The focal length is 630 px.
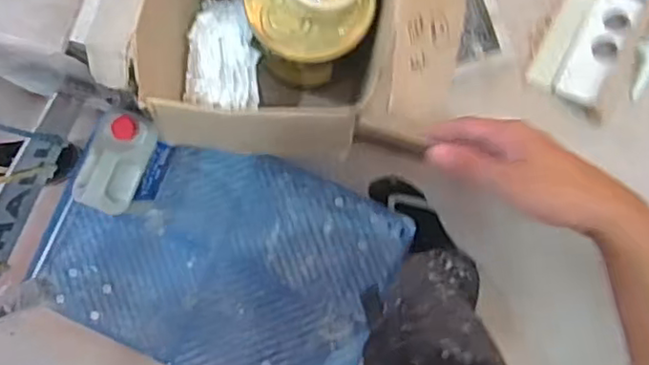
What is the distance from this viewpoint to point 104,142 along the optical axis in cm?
106.8

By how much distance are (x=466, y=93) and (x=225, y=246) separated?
1.976ft

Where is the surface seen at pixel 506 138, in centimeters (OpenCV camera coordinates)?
(14.1, -3.5, 49.6)

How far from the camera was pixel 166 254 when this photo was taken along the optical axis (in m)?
1.31

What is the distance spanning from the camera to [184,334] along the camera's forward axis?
131.7 cm

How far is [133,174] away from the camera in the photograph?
111.7cm

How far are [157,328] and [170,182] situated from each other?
30.2cm

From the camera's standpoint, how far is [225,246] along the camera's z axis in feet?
4.29

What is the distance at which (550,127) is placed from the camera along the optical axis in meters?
0.98

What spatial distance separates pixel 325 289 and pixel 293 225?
146 mm

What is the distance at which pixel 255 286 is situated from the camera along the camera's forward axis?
131.6cm

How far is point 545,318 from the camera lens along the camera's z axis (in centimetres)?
146.8

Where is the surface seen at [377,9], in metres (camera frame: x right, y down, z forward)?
(0.065, -0.216, 0.775)

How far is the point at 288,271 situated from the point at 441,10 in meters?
0.74

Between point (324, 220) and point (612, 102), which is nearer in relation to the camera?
point (612, 102)

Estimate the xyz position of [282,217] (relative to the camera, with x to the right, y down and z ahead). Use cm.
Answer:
(-8.7, 6.9, 131.5)

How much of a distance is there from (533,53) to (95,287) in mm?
956

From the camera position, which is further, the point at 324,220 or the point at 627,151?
the point at 324,220

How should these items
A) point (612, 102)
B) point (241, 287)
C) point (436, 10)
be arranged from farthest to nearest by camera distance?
point (241, 287)
point (612, 102)
point (436, 10)

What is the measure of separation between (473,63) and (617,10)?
0.23m

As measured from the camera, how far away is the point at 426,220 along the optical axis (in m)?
1.49

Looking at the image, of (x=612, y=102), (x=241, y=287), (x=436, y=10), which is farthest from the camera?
(x=241, y=287)
